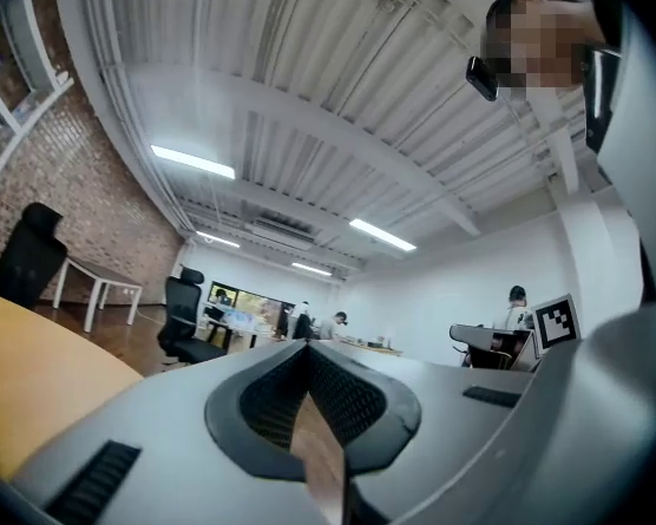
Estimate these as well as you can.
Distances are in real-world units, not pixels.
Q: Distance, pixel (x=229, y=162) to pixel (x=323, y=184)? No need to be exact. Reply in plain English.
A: In the real scene, pixel (x=229, y=162) and pixel (x=323, y=184) are separated by 143cm, point to point.
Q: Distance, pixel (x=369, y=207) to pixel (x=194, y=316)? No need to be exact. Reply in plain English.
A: In the real scene, pixel (x=369, y=207) and pixel (x=194, y=316) are separated by 268cm, point to point.
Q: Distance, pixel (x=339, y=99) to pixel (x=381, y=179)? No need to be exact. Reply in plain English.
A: In the real scene, pixel (x=339, y=99) and pixel (x=381, y=179) are separated by 111cm, point to point.
